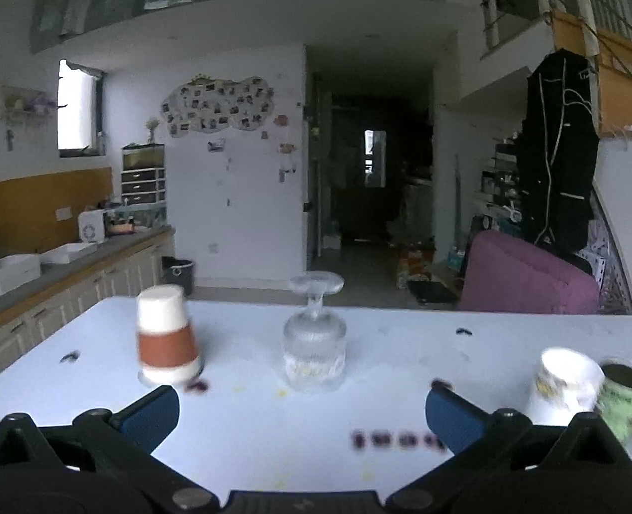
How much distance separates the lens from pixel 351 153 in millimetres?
4268

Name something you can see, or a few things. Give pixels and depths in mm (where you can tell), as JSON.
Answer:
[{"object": "white table", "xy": [252, 437], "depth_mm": 310}, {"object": "stemmed glass", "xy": [313, 339]}]

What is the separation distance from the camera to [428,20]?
1842 mm

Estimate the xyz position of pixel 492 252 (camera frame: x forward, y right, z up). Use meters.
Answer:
(1.221, 0.622, 0.027)

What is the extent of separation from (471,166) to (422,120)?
5.853ft

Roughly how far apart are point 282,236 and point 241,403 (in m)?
2.473

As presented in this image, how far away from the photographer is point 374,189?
4.306 metres

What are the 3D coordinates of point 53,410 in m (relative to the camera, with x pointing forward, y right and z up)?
(0.310, -0.289, -0.159)

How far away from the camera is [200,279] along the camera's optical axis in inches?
115.03

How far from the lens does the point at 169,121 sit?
2640 mm

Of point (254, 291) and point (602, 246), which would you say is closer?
point (602, 246)

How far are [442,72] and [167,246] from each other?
243.8cm

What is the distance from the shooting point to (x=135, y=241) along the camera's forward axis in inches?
87.51

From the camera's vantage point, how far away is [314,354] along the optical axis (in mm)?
374

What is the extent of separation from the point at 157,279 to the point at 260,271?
2.619 feet

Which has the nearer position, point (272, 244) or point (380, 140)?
point (272, 244)

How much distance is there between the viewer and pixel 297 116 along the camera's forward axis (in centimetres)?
260.5

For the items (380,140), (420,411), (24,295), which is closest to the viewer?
(420,411)
